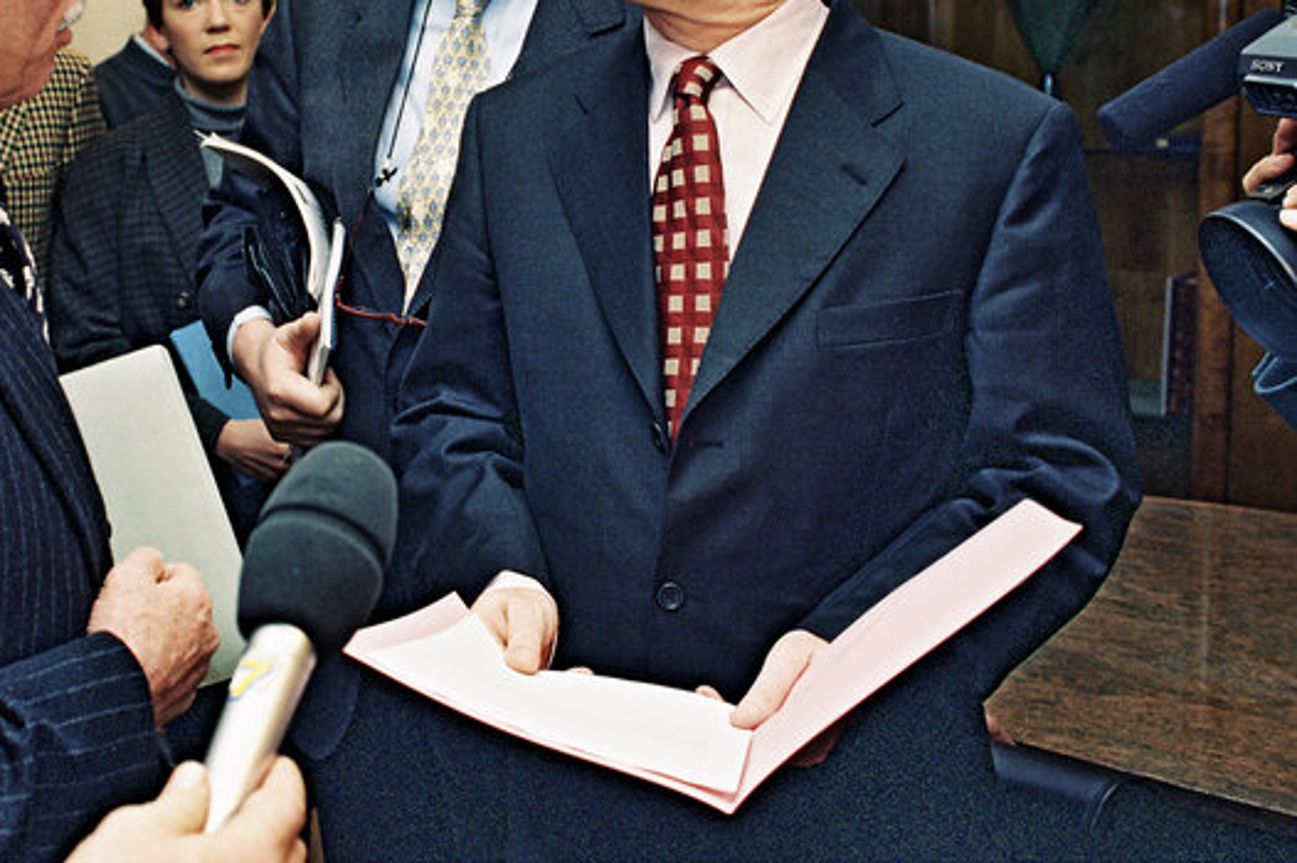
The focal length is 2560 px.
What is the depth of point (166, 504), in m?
1.67
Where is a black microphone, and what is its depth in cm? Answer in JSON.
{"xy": [302, 600], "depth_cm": 107.1}
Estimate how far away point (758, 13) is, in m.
1.61
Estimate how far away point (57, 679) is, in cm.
124.0
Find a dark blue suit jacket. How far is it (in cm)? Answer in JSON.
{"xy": [802, 368], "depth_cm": 150.0}
